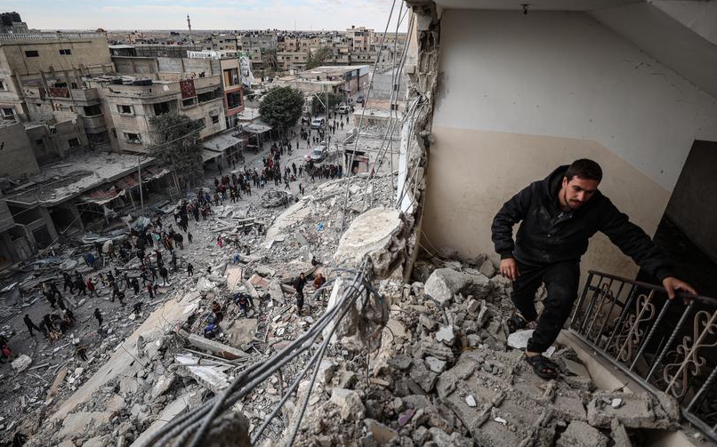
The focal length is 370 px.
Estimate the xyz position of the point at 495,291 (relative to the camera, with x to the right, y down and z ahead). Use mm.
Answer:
(1721, 849, 4711)

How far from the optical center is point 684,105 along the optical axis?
4.17 meters

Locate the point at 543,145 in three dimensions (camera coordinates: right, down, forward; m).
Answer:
(2.39, -1.02, 4.79)

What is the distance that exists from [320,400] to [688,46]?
4.01 meters

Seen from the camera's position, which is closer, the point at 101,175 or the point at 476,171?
the point at 476,171

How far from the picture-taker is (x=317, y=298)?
902 cm

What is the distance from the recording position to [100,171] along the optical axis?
20.4 metres

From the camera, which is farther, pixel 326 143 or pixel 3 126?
pixel 326 143

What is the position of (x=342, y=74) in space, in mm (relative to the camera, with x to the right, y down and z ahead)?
(-2250, -20058, 48415)

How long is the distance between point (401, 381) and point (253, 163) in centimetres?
2806

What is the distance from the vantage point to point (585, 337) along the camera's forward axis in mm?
3860

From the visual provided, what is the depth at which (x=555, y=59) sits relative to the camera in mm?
4398

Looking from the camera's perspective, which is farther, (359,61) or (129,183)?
(359,61)

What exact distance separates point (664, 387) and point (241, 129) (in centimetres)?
3202

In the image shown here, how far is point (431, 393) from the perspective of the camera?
126 inches

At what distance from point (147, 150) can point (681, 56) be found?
25440mm

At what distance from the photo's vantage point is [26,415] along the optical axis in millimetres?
9264

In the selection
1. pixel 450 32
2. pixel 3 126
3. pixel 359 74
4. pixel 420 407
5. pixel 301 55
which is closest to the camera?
pixel 420 407

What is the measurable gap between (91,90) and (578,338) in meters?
27.9

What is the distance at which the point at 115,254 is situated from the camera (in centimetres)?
1631

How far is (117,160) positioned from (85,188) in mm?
4306

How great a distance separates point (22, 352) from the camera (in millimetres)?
11481

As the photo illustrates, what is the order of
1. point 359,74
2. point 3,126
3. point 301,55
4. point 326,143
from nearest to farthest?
point 3,126 < point 326,143 < point 359,74 < point 301,55
